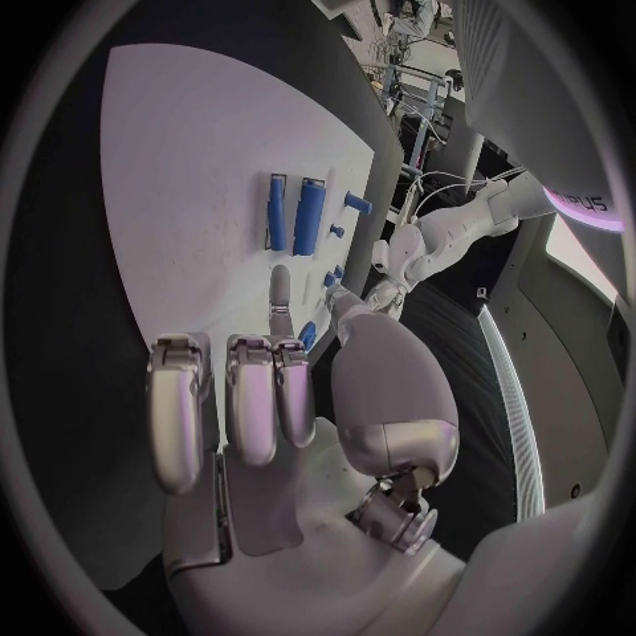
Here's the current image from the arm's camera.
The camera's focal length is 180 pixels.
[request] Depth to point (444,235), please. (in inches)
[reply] 12 inches from the camera.
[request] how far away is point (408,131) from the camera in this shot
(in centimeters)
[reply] Close to 133 centimeters.
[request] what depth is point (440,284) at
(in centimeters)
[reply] Estimated at 219 centimeters.
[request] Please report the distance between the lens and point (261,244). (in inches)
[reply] 6 inches from the camera.
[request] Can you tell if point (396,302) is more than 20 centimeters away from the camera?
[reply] Yep
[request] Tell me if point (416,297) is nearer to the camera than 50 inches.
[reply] Nope
